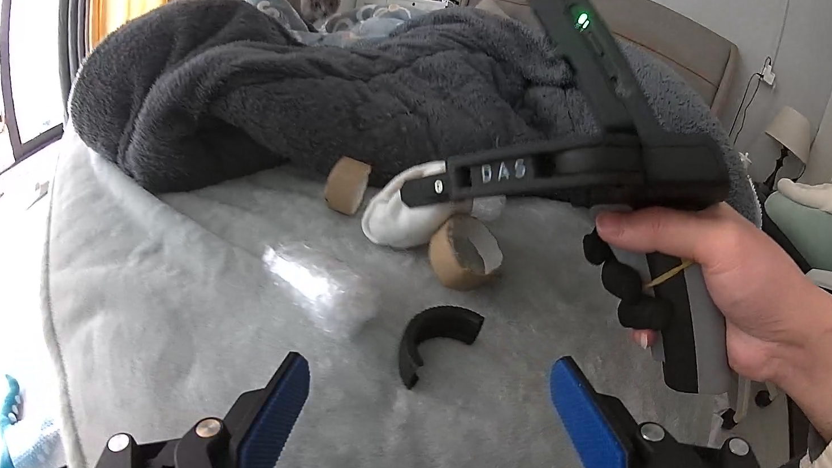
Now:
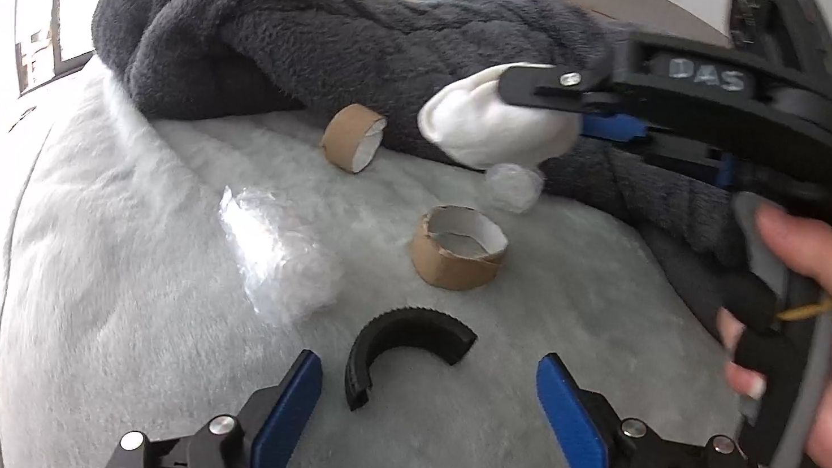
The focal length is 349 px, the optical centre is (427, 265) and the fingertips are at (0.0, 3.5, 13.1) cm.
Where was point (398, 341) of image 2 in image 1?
[429, 334]
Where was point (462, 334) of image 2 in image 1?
[474, 319]
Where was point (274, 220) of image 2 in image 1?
[319, 264]
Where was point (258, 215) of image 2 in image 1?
[304, 262]
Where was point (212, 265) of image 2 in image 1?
[268, 309]
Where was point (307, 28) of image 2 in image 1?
[288, 96]
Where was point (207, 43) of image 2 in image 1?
[199, 120]
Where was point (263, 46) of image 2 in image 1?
[252, 118]
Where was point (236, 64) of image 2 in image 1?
[226, 134]
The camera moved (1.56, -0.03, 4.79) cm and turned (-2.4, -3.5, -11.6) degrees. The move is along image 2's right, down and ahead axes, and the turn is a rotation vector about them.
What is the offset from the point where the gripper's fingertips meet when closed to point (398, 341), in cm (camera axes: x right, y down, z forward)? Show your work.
Same point in image 1: (429, 334)
Lens distortion: small
With the camera's turn undone = (429, 334) rotated by (2.4, 3.5, 11.6) degrees = (438, 320)
Parallax in x = 438 − 398 = 40 px
Pixels from centre = 438 − 427 = 11 px
Depth = (focal length × move right − pixels from centre × move ahead) / parallax = (349 × 1.56 − 11 × 4.79) / 40 = (544.44 − 52.69) / 40 = 491.75 / 40 = 12.3 cm
Right of the camera = (x − centre x) × depth / focal length = (398 − 427) × 12.3 / 349 = -1.0 cm
Down from the camera = (y − centre y) × depth / focal length = (341 − 265) × 12.3 / 349 = 2.7 cm
Offset = (right, down, depth) − fingertips = (-1.0, 2.7, 12.3) − (0.0, 3.5, 13.1) = (-1.0, -0.8, -0.8) cm
Between the fingers? yes
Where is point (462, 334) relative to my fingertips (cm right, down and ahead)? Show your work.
Same point in image 1: (474, 319)
Lens distortion: small
With the camera's turn undone = (474, 319) rotated by (2.4, 3.5, 11.6) degrees = (485, 315)
Parallax in x = 485 − 462 = 23 px
Pixels from centre = 485 − 427 = 58 px
Depth = (focal length × move right − pixels from centre × move ahead) / parallax = (349 × 1.56 − 58 × 4.79) / 23 = (544.44 − 277.82) / 23 = 266.62 / 23 = 11.6 cm
Right of the camera = (x − centre x) × depth / focal length = (462 − 427) × 11.6 / 349 = 1.2 cm
Down from the camera = (y − centre y) × depth / focal length = (334 − 265) × 11.6 / 349 = 2.3 cm
Offset = (right, down, depth) − fingertips = (1.2, 2.3, 11.6) − (0.0, 3.5, 13.1) = (1.2, -1.2, -1.5) cm
Between the fingers? maybe
